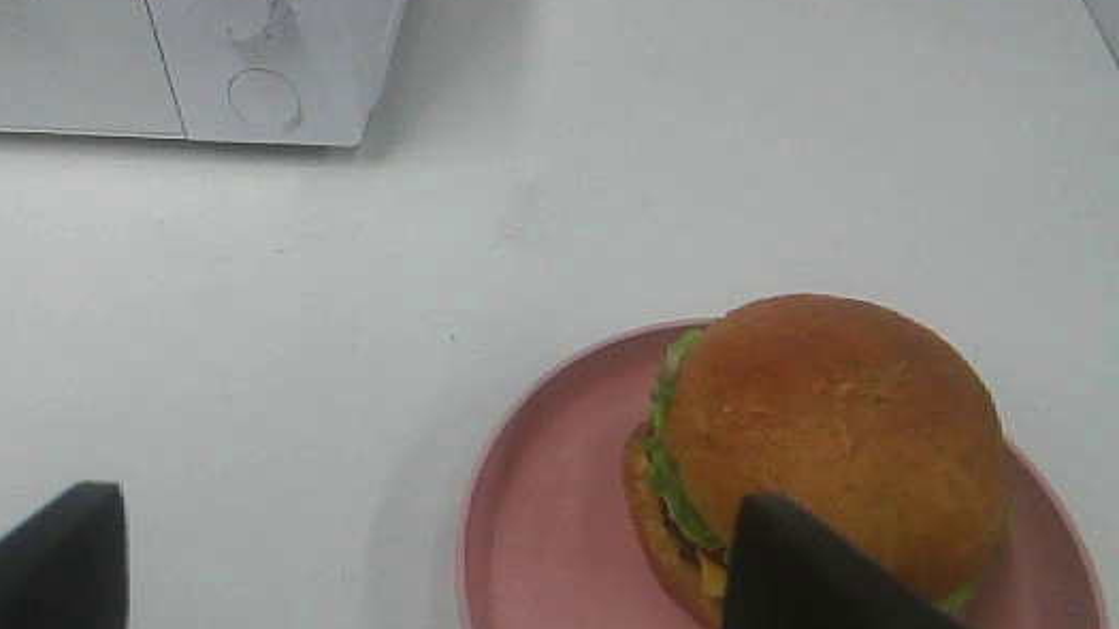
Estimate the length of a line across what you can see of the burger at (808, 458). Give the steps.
Real size ≈ 12.4 cm
Edges: (624, 475), (1004, 441)
Size in pixels = sqrt((1004 - 624)^2 + (475 - 441)^2) = 382 px
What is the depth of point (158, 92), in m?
0.528
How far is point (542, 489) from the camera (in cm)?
40.1
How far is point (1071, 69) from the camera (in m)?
0.568
